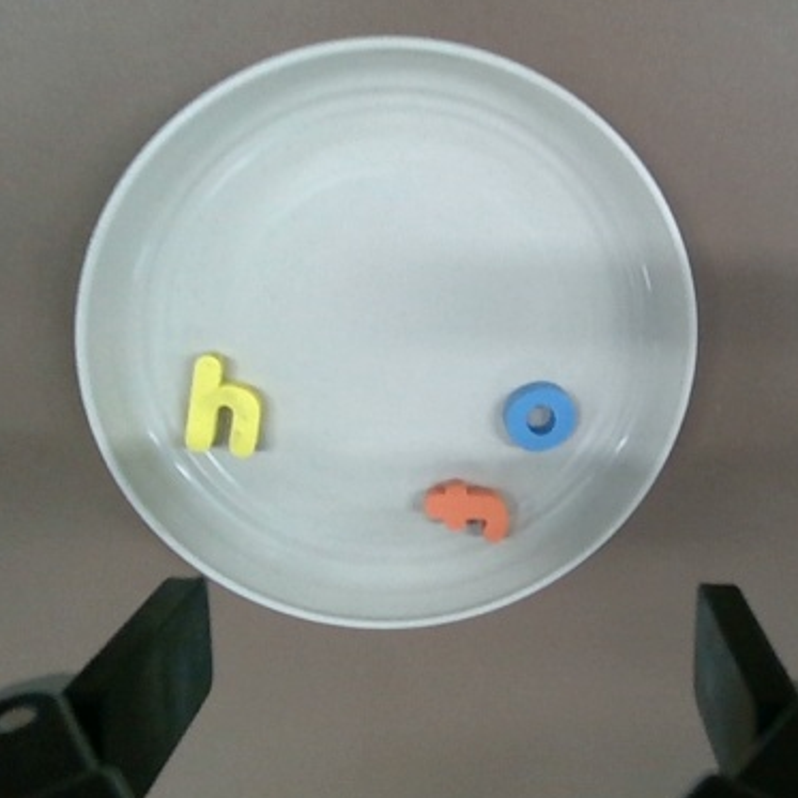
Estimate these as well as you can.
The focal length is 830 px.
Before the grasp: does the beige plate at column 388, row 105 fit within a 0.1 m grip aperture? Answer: No.
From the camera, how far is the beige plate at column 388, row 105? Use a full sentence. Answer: The camera is separated from the beige plate at column 388, row 105 by 26.3 cm.
